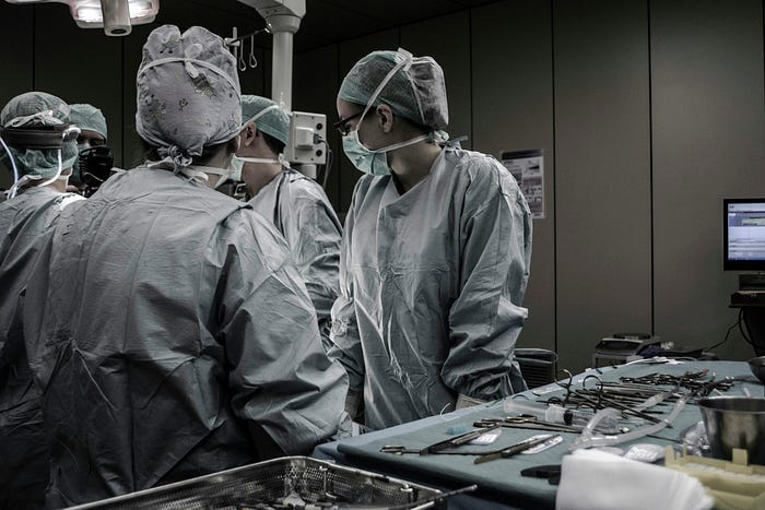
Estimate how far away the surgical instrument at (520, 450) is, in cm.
113.5
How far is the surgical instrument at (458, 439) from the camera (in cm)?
118.8
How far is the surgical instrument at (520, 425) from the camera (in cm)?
132.9
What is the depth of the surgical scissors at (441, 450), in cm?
115.7
